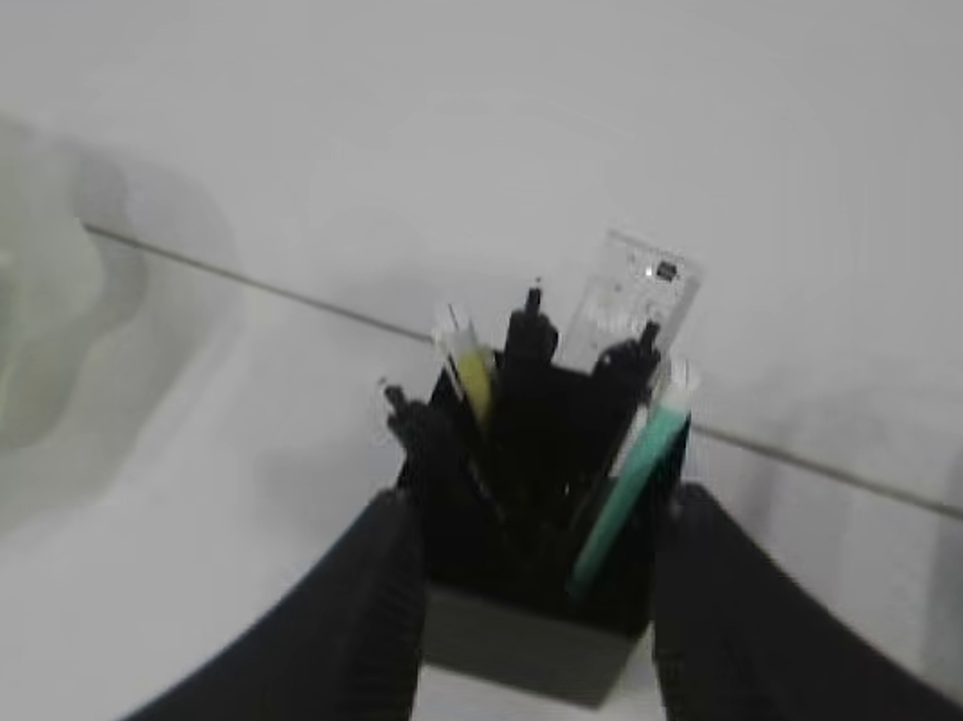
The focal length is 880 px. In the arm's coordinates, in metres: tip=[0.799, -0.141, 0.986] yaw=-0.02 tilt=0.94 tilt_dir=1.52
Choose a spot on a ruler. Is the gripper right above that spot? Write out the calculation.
Ruler: pixel (636, 297)
Where the gripper would land: (500, 703)
Gap right in the image ≈ 0.035 m
Gap up in the image ≈ 0.091 m
Image right, in the arm's axes = (cos(yaw), sin(yaw)) = (cos(-0.02), sin(-0.02)) = (1.000, -0.020)
Image up, in the arm's axes = (-sin(yaw), cos(yaw)) = (0.020, 1.000)
Move = gap right × image right + gap up × image up = 0.035 × (1.000, -0.020) + 0.091 × (0.020, 1.000) = (0.037, 0.090) m
Goal = tip + move = (0.799, -0.141) + (0.037, 0.090) = (0.836, -0.051) m
Distance to move = √(0.037² + 0.090²) = 0.097 m
Lined up (within 0.02 m)? 0.097 ≥ 0.02, so no
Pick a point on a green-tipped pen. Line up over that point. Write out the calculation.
Green-tipped pen: pixel (620, 489)
Where the gripper would land: (500, 703)
Gap right in the image ≈ 0.034 m
Gap up in the image ≈ 0.050 m
Image right, in the arm's axes = (cos(yaw), sin(yaw)) = (cos(-0.02), sin(-0.02)) = (1.000, -0.020)
Image up, in the arm's axes = (-sin(yaw), cos(yaw)) = (0.020, 1.000)
Move = gap right × image right + gap up × image up = 0.034 × (1.000, -0.020) + 0.050 × (0.020, 1.000) = (0.035, 0.049) m
Goal = tip + move = (0.799, -0.141) + (0.035, 0.049) = (0.834, -0.092) m
Distance to move = √(0.035² + 0.049²) = 0.060 m
Lined up to begin with (within 0.02 m)? 0.060 ≥ 0.02, so no
